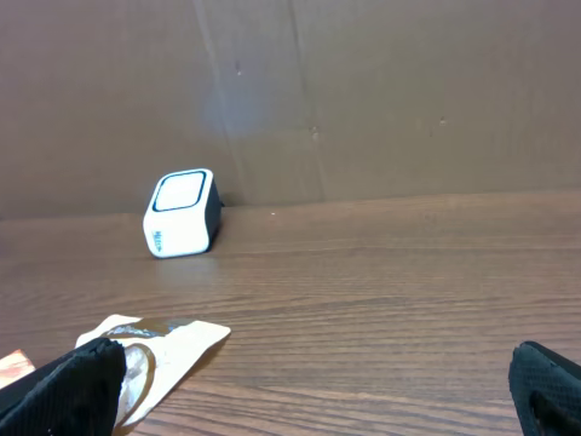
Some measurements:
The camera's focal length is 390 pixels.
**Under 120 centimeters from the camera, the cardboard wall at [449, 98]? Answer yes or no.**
Yes

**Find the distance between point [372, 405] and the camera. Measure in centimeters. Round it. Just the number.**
29

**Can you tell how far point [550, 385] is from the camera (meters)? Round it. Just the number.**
0.07

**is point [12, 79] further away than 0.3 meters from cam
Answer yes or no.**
Yes

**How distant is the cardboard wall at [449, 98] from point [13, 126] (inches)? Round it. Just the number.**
32

